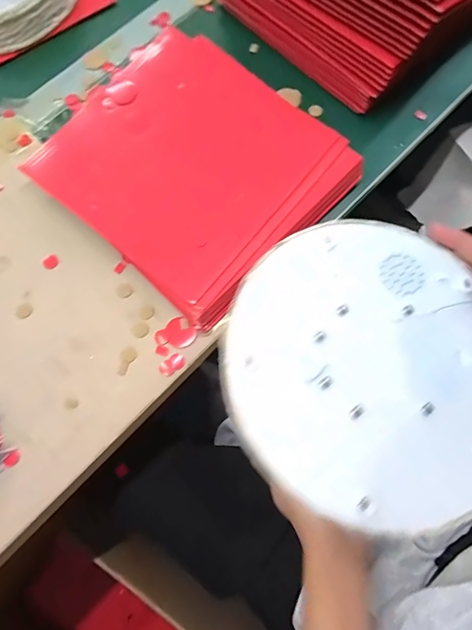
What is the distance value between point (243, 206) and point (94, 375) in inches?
8.21

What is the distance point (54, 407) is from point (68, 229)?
0.556 ft

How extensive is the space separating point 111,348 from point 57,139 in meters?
0.22

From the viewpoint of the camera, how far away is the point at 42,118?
43.7 centimetres

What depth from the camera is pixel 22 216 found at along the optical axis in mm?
398

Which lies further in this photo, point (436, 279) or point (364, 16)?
point (364, 16)

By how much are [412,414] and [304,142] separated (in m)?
0.27

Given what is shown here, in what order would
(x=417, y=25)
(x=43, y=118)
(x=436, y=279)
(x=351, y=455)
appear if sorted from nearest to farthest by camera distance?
(x=351, y=455)
(x=436, y=279)
(x=417, y=25)
(x=43, y=118)

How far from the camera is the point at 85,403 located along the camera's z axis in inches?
13.72

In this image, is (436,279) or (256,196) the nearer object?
(436,279)

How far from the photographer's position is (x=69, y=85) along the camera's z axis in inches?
17.69

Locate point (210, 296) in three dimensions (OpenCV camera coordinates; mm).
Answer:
(-23, -16, 350)

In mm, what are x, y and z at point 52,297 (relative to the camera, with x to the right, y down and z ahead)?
(-174, -16, 379)

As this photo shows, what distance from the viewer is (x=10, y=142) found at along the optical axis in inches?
16.68

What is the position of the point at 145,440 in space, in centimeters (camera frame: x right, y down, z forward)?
(-10.4, 14.4, 45.7)

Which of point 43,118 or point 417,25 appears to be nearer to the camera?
point 417,25

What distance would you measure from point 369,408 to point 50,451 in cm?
25.8

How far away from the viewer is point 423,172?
0.62 m

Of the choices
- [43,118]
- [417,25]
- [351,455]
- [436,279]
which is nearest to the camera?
[351,455]

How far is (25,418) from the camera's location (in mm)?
342

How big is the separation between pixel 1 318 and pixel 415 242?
1.199 ft

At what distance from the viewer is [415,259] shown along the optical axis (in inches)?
12.15

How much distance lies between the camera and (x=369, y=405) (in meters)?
0.26
